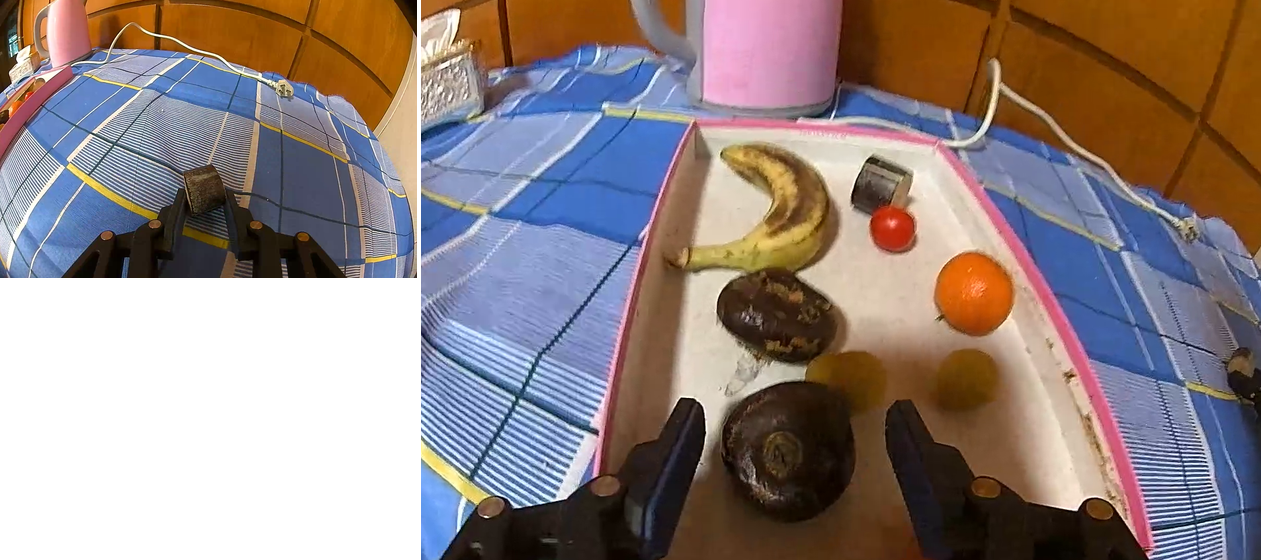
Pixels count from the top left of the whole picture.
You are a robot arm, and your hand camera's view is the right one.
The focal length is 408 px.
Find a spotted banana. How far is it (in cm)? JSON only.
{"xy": [777, 212], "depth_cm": 20.4}
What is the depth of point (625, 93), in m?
0.39
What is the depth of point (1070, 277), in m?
0.24
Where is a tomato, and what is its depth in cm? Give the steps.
Pixel: (891, 228)
Edge pixels: (890, 253), (894, 206)
Size in the image = sqrt((894 - 890)^2 + (253 - 206)^2) = 47 px
True size: about 2.6 cm
Depth = focal length * true size / size in the image = 408 * 2.6 / 47 = 22.6 cm
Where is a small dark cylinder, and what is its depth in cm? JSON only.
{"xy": [881, 183], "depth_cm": 22.2}
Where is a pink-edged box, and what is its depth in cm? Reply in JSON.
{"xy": [1023, 324], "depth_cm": 18.8}
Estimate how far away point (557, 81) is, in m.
0.42
